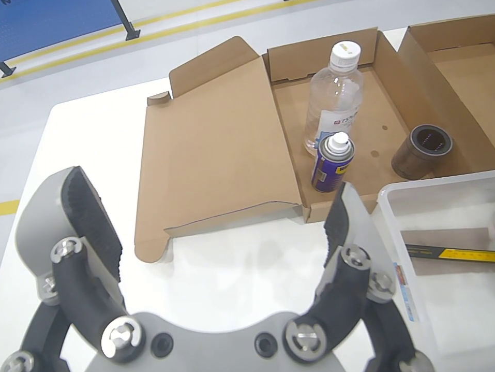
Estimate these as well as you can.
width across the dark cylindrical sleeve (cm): 5.4
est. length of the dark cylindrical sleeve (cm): 8.3
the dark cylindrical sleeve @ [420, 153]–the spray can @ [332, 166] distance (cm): 11.8
